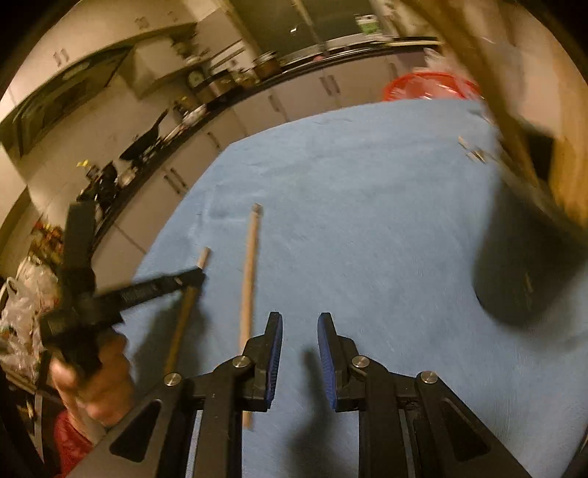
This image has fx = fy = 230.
From this vantage point, how far off is pixel <197, 159> (centimeters)?
=> 112.4
What's the depth to pixel <255, 121> (centimeters)?
=> 137.5
Depth to pixel <258, 121>, please. Answer in centimeters.
=> 137.1
